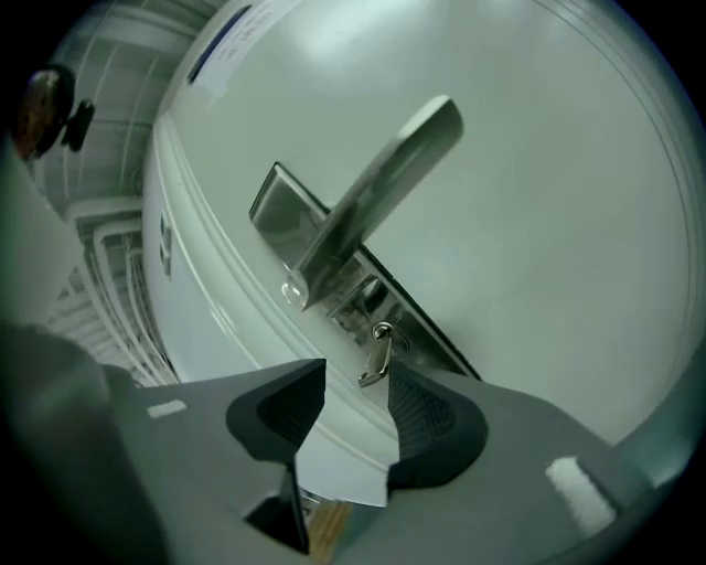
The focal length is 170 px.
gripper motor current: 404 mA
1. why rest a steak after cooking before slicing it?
Resting lets the juices settle so less runs out when you cut it.
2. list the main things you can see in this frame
A pale door, a metal lever with its backplate, a key in the lock, white pipes or rails at the left, and two gripper jaws.
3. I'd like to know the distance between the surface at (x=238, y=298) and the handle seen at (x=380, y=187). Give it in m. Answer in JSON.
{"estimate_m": 0.227}
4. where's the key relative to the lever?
Below it, in the lock
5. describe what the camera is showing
A wrist camera view of a gripper with dark fingertips approaching a key in the lock of a pale door with a metal lever handle.
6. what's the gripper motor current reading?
404 mA
